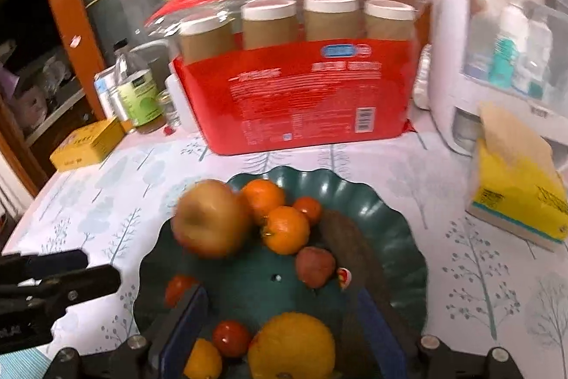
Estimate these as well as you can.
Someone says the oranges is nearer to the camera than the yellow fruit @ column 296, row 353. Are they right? no
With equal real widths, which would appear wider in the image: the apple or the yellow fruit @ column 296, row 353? the yellow fruit
